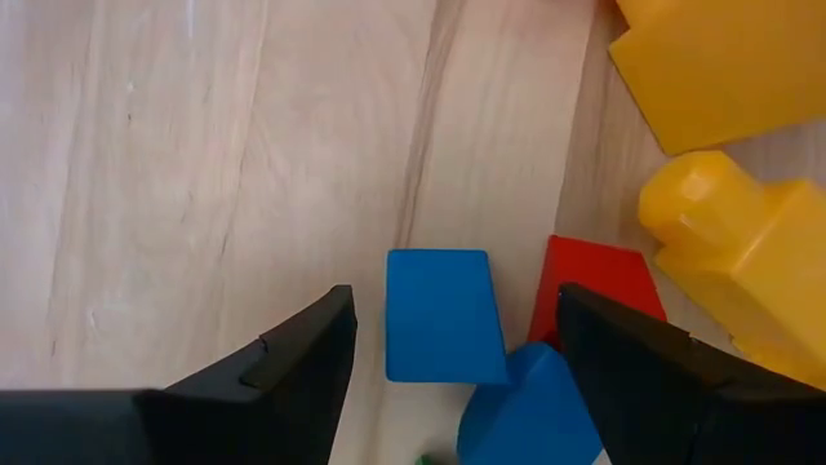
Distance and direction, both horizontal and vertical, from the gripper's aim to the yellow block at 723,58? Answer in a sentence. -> Shift 6.1 cm right and 6.1 cm up.
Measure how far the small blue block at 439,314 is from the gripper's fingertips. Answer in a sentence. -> That's about 1.3 cm.
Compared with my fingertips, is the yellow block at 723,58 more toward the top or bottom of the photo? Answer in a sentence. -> The yellow block at 723,58 is closer to the top edge than the fingertips.
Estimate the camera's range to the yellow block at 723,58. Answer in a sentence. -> The depth is 9.6 cm.
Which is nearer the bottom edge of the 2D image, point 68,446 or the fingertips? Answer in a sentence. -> Point 68,446 is nearer the bottom of the 2D image than the fingertips.
